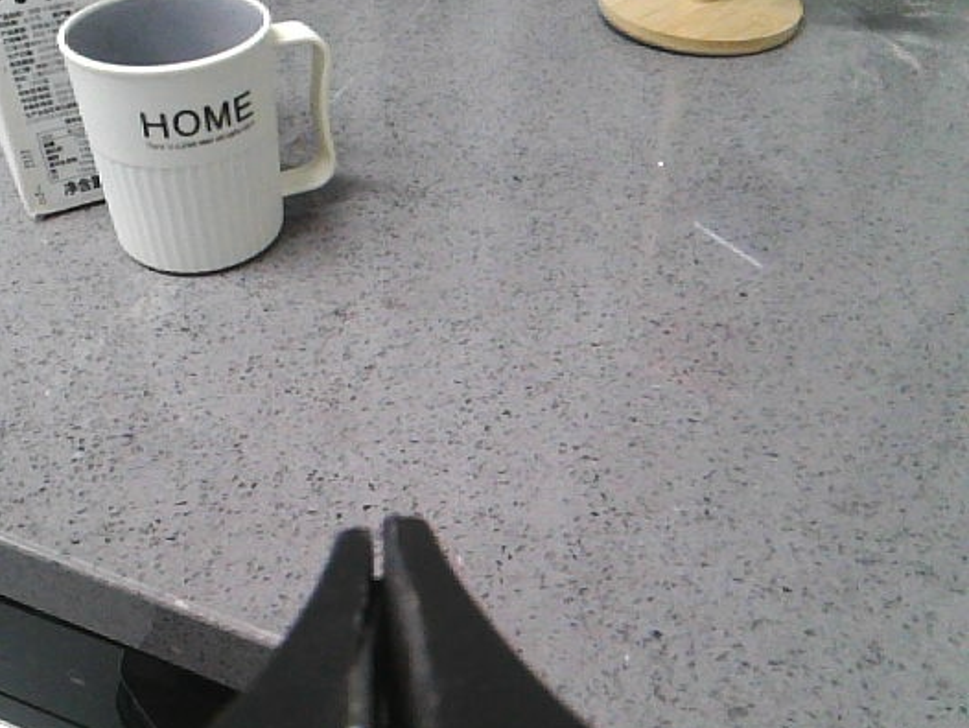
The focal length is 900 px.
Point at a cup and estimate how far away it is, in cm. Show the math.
Position in the image: (144, 50)
Edge pixels: (94, 155), (326, 84)
Apparent size = sqrt((326 - 94)^2 + (155 - 84)^2) = 243 px
Actual size ≈ 10.6 cm
Depth = focal length * actual size / apparent size = 900 * 10.6 / 243 = 39.3 cm
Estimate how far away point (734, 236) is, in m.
0.412
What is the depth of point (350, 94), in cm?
52.0
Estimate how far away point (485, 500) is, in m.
0.302
